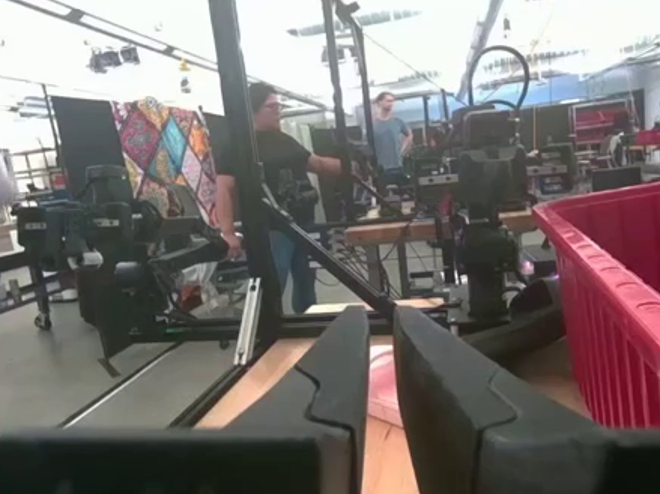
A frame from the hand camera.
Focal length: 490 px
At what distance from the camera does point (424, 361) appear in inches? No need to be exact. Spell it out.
Three inches.
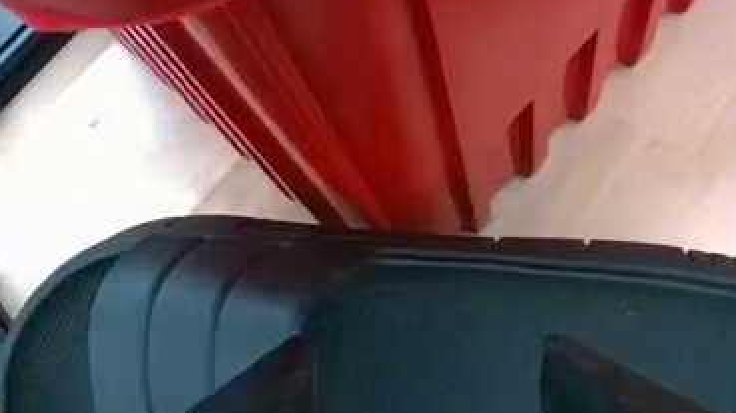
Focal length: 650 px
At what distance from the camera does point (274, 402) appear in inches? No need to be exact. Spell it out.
Three inches.
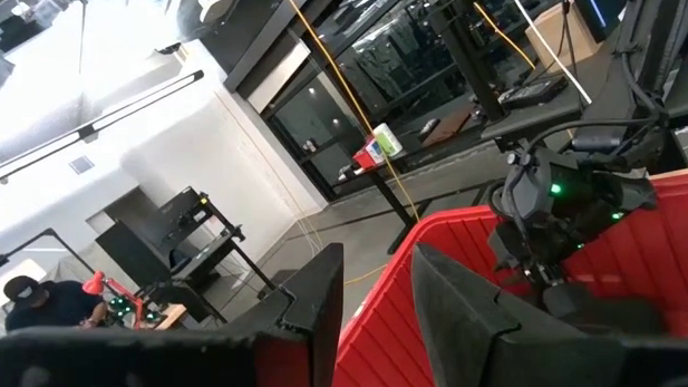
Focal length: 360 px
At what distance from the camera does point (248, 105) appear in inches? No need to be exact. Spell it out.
Two hundred two inches.
